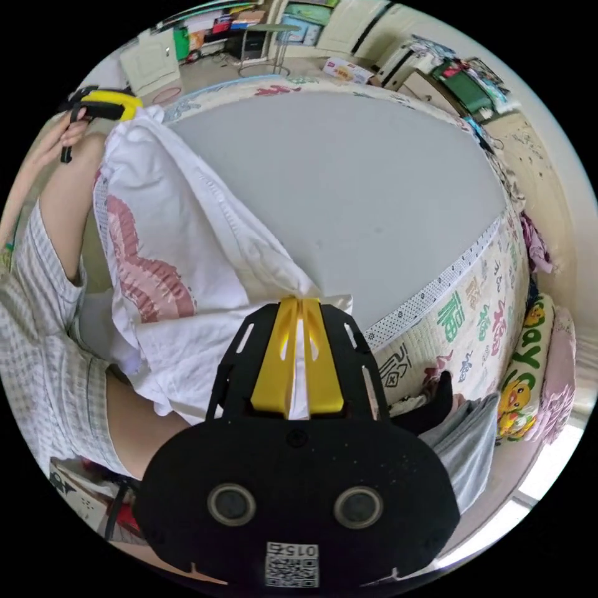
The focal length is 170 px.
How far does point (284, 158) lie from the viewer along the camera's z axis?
210 millimetres
